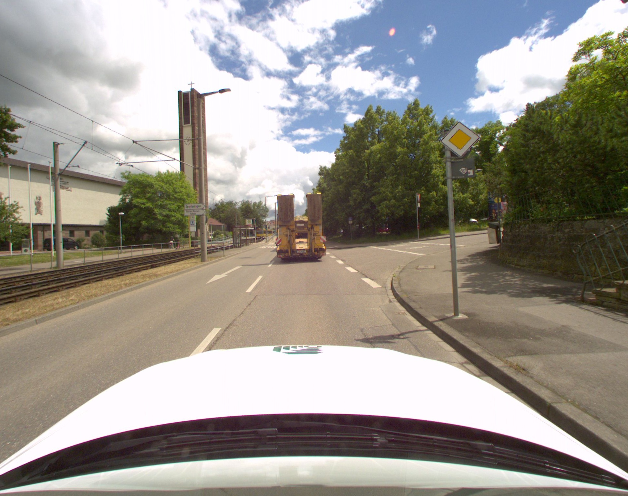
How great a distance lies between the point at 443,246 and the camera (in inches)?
680

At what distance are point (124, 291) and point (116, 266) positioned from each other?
39.3ft

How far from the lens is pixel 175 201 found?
4043 centimetres

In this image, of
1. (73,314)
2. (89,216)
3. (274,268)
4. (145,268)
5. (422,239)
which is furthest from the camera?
(89,216)

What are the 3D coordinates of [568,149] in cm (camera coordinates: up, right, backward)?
(212, 546, -678)

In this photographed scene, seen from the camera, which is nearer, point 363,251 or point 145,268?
point 145,268

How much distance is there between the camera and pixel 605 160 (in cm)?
663

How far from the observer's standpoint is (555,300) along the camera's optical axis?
5640 mm

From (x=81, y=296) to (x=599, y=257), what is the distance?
12037 millimetres

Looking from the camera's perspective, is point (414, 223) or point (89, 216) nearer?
point (414, 223)

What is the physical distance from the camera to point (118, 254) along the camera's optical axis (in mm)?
27864

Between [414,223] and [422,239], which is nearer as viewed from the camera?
[422,239]

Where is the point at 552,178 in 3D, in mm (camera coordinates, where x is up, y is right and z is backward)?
(1589, 5437, -7212)

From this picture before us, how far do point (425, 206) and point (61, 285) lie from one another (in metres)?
24.9

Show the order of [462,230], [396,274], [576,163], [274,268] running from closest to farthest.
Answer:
[576,163] < [396,274] < [274,268] < [462,230]

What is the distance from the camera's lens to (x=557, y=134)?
6859 mm

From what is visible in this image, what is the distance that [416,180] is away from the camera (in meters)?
28.4

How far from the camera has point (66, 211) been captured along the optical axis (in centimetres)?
5412

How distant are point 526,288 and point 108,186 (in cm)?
7768

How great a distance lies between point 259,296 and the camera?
7277mm

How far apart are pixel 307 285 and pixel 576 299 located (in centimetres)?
558

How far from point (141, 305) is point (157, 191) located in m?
36.8

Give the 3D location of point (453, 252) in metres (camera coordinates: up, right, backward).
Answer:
(-0.18, 6.07, -13.69)
